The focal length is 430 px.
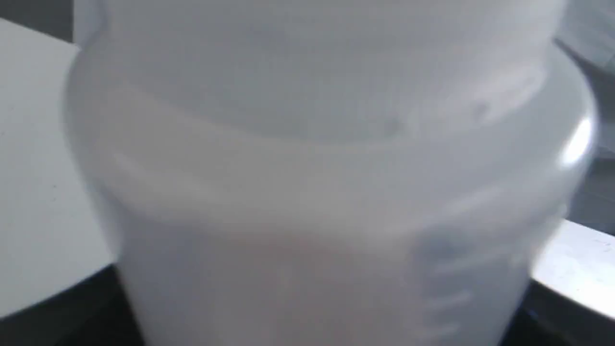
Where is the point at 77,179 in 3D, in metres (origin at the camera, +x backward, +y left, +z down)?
(-0.306, 0.163, 0.012)

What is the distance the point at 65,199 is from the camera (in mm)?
293

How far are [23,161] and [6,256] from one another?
7.2 centimetres

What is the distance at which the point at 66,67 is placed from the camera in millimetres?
357

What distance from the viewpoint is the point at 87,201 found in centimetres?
29.9

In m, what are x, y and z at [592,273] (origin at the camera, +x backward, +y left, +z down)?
(-0.475, -0.312, 0.123)

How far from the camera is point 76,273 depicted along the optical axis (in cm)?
26.8

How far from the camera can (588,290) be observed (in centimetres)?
45.5

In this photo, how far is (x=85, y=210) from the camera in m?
0.29

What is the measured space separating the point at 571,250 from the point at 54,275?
19.74 inches

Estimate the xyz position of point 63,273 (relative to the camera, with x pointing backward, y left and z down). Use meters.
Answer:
(-0.265, 0.150, 0.068)

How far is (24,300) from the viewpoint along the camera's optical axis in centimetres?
24.8

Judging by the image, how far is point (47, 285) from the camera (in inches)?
10.10

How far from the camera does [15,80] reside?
334mm
